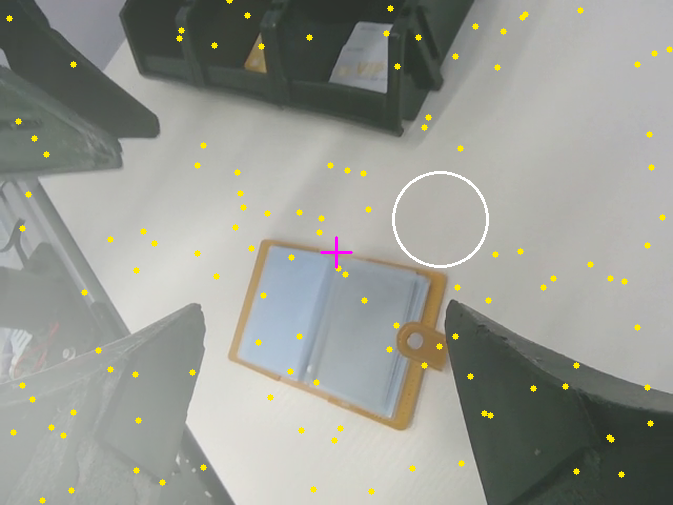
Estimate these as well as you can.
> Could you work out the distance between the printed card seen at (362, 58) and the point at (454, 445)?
0.308m
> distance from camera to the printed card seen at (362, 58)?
0.355m
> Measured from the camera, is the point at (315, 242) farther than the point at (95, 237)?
no
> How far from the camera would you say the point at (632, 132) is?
0.246m
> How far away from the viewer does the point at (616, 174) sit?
0.244m
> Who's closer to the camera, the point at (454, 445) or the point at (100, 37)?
the point at (454, 445)
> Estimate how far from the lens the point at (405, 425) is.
0.255m
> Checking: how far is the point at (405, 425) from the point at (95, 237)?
0.422m
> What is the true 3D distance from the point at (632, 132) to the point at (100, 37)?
0.710m
